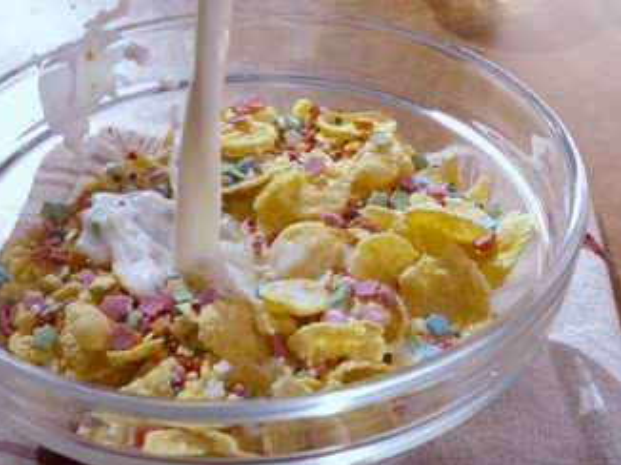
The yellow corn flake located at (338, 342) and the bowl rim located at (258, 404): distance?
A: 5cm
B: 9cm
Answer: A
